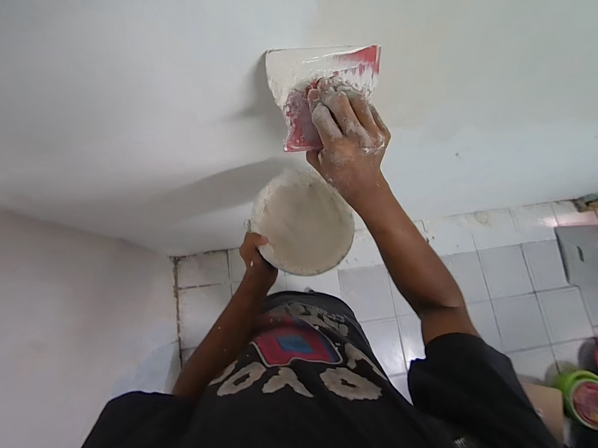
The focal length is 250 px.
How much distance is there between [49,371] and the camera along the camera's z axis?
2.311 feet

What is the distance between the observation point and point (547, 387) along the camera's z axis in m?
1.319

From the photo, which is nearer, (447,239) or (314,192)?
(314,192)

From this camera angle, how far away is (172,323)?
118.2 centimetres

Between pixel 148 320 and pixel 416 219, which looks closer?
pixel 148 320

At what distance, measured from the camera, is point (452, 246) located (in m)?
1.451

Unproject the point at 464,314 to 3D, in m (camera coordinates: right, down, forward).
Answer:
(0.228, 0.125, 0.350)

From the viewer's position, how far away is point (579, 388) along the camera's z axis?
1292 millimetres

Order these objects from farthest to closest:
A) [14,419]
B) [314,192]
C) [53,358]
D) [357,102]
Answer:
[53,358] > [14,419] > [314,192] > [357,102]

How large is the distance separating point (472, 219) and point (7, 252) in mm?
1916

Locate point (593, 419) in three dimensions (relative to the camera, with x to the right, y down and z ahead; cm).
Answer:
(137.8, 91.8, 118.9)

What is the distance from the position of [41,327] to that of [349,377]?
857 millimetres

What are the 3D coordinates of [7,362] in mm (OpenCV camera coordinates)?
(-700, 333, 610)

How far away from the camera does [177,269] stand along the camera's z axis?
1.314 meters

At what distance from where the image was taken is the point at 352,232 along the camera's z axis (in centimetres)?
46.1

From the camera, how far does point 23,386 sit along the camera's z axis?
0.644 metres

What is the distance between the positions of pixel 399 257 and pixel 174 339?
1.190m

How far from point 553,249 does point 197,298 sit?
1.993 m

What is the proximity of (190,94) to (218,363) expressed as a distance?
2.868ft

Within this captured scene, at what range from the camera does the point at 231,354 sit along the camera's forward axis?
16.21 inches

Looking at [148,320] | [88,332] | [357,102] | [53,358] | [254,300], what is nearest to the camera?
[357,102]

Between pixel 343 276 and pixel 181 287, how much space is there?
864mm

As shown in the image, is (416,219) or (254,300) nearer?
(254,300)
